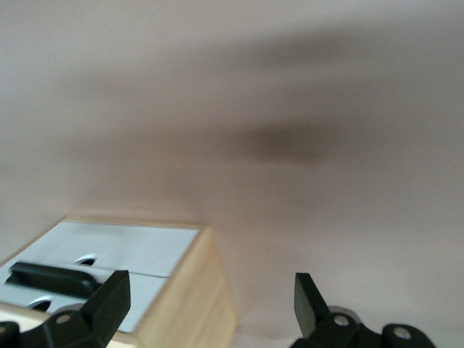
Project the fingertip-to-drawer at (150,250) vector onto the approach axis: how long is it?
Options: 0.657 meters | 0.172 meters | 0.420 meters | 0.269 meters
0.269 meters
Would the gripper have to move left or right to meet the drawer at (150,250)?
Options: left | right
left
